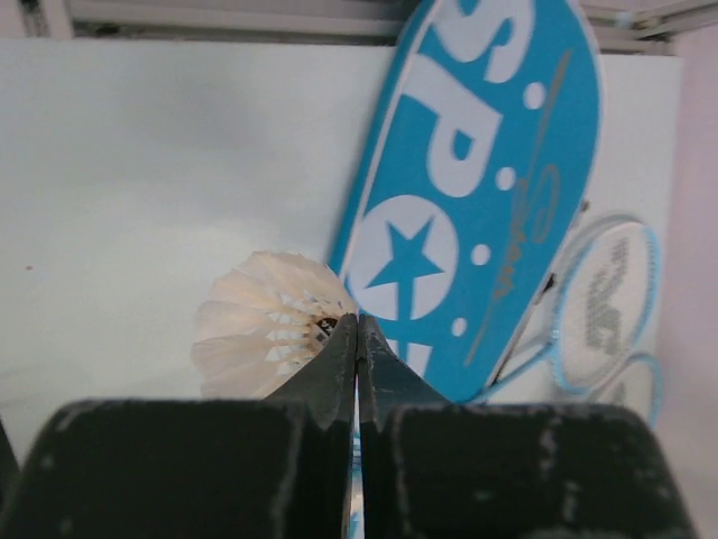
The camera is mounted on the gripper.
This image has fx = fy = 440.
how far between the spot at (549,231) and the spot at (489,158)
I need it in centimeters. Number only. 10.5
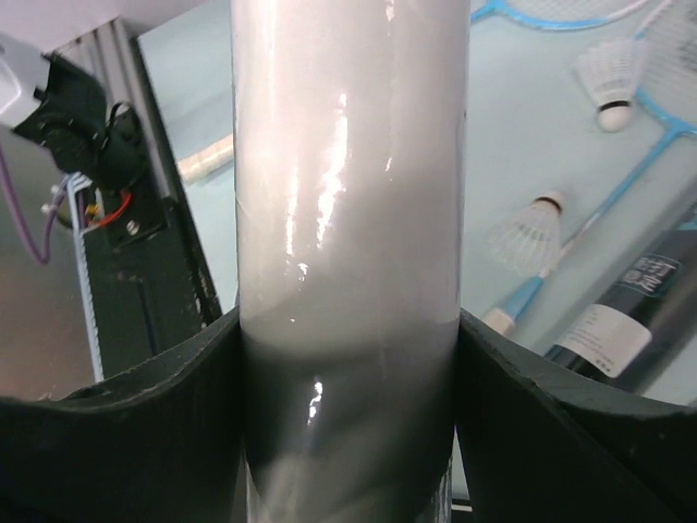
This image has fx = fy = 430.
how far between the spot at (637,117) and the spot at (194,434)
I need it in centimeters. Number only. 49.3
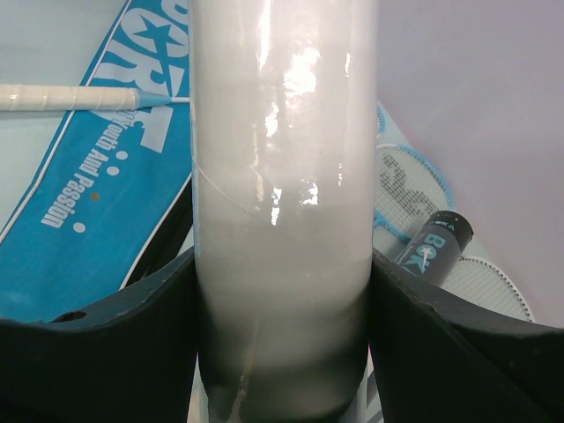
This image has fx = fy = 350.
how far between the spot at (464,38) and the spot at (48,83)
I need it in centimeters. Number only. 65.1
